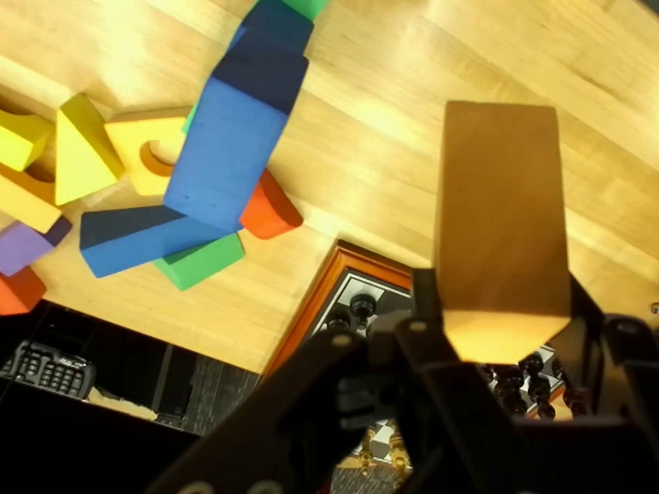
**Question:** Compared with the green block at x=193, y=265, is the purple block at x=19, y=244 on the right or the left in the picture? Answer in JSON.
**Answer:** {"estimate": "left"}

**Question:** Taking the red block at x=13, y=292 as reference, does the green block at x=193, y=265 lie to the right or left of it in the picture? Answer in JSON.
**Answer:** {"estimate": "right"}

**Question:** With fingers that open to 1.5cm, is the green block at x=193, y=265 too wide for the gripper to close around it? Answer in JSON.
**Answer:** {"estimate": true}

